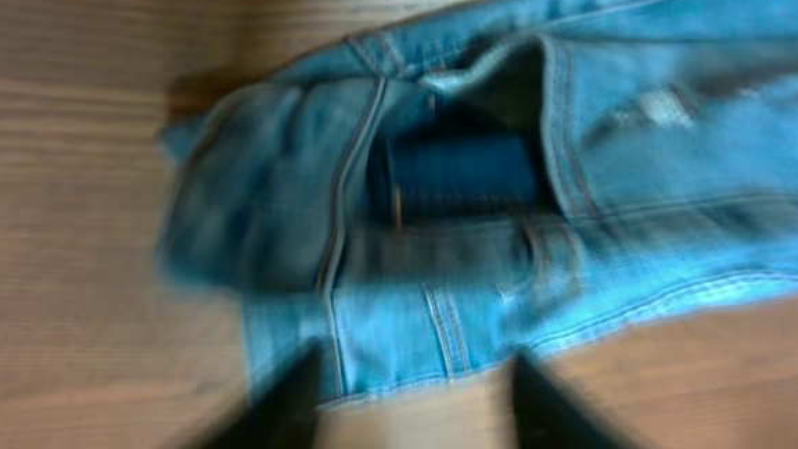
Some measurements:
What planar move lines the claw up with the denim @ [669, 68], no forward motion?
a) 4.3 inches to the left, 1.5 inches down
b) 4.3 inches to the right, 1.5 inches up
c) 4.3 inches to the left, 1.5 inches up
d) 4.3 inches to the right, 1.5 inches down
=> b
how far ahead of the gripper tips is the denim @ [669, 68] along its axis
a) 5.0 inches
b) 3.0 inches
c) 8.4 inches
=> a
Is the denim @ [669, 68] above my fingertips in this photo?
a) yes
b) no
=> a
